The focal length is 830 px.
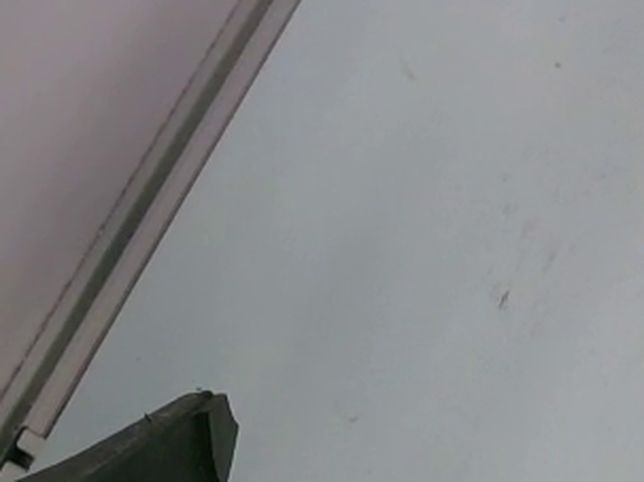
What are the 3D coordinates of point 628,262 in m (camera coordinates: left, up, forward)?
(-0.149, -0.010, 0.390)

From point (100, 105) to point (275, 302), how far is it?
0.455 feet

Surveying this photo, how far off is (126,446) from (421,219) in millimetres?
311

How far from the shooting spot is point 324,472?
1.291ft

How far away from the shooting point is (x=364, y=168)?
436mm

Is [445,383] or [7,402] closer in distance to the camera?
[445,383]

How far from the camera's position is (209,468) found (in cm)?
14.9

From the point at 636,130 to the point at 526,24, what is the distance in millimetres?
83

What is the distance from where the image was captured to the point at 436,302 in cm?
40.5

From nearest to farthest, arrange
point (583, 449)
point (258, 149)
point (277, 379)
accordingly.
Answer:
point (583, 449) < point (277, 379) < point (258, 149)

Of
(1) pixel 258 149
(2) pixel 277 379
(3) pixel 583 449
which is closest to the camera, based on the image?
(3) pixel 583 449

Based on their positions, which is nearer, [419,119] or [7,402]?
[419,119]

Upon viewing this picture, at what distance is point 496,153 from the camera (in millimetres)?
422

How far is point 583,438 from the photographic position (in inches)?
14.56

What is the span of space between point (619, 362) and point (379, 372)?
0.12m

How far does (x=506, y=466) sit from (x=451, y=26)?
233 millimetres

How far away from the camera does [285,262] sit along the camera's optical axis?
1.409ft

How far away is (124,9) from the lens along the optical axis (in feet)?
1.47

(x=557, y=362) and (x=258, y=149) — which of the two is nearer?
(x=557, y=362)

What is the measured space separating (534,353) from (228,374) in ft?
0.49

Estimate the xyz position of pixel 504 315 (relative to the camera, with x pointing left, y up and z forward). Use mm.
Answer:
(-89, -36, 396)

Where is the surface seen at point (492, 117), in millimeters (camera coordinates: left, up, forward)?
(-88, 64, 429)

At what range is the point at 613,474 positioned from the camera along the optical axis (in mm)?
362
